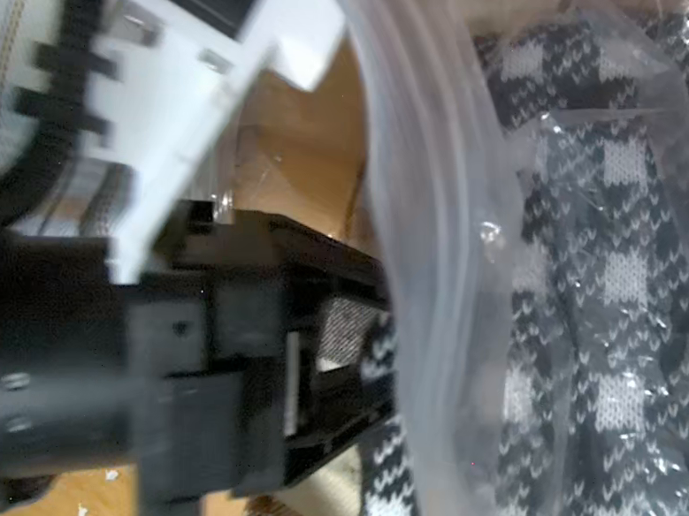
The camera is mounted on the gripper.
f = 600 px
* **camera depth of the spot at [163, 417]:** 5.7in
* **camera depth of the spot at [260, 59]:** 5.6in
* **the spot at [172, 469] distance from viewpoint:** 5.8in
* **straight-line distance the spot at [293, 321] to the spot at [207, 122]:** 2.0in
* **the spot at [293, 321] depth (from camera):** 6.4in
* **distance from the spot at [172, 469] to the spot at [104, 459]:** 0.9in
